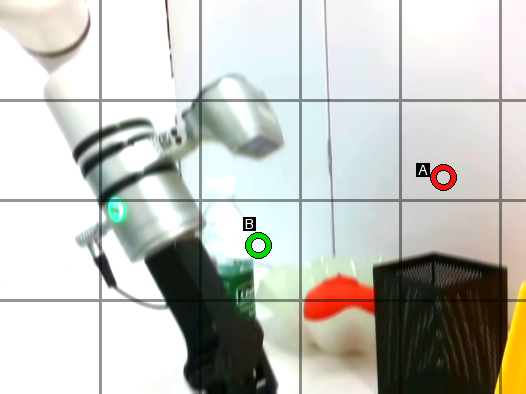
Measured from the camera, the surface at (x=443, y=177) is 57.4 cm away.
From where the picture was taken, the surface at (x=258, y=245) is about 85.7 cm away.
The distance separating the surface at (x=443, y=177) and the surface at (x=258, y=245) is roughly 37.2 cm.
